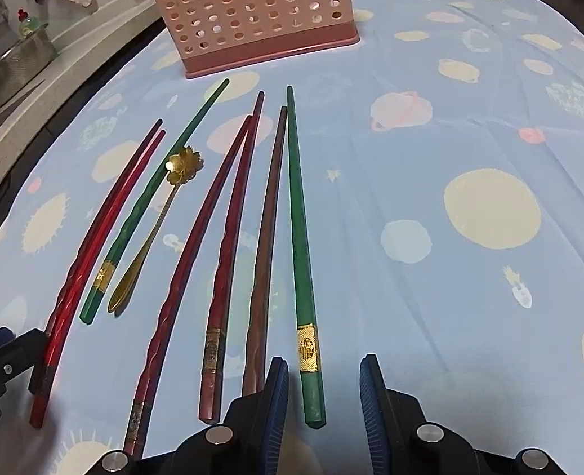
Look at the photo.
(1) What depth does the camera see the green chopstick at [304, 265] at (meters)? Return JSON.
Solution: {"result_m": 0.158}
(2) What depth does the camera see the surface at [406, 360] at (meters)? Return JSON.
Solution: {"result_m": 0.120}
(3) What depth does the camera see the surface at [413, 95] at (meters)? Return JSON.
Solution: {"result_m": 0.221}
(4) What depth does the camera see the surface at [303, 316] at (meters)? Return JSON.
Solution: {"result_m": 0.142}
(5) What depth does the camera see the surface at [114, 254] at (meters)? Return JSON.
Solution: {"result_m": 0.195}
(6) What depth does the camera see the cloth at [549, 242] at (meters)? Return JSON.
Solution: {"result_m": 0.132}
